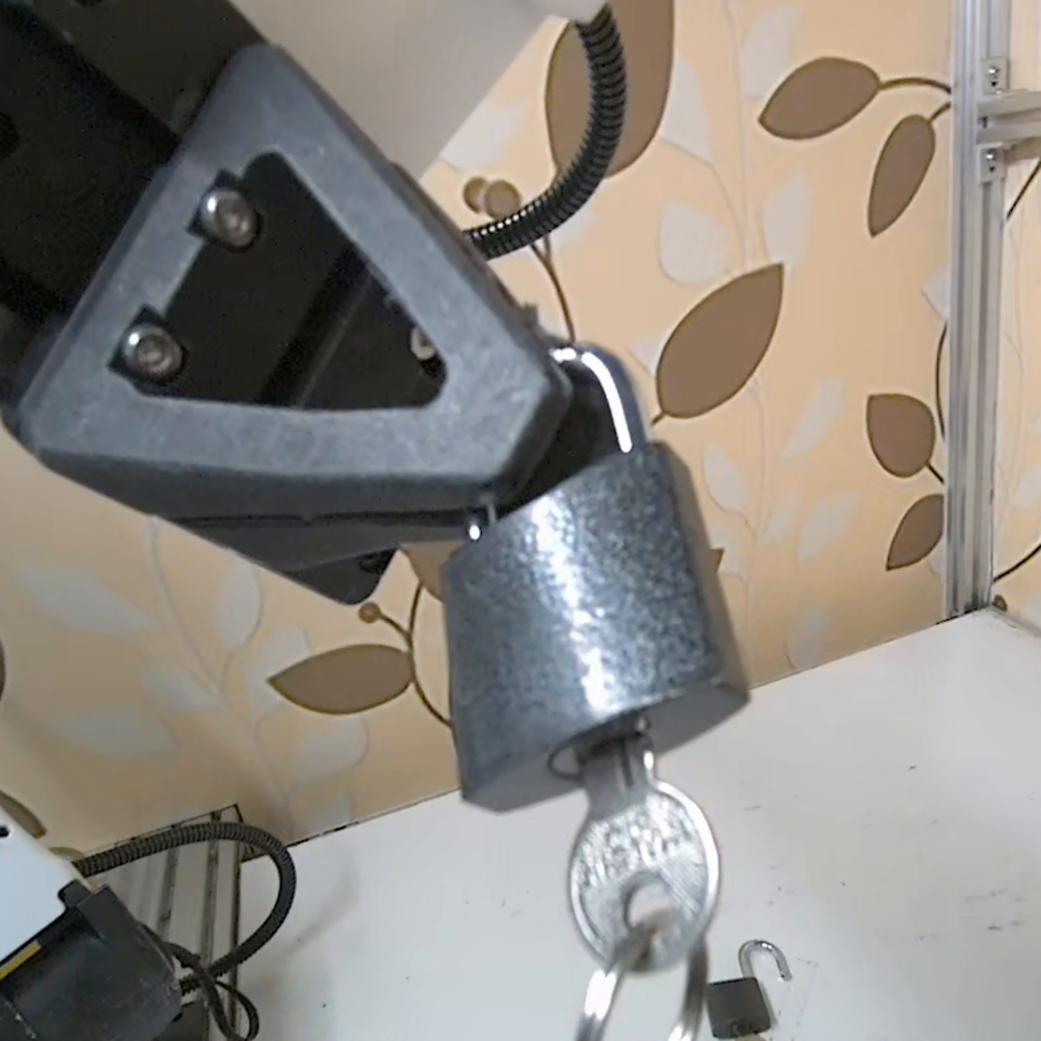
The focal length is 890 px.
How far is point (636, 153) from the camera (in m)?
0.70
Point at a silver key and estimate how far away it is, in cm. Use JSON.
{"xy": [647, 837], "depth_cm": 8.9}
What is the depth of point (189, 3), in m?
0.13
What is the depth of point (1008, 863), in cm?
57.7
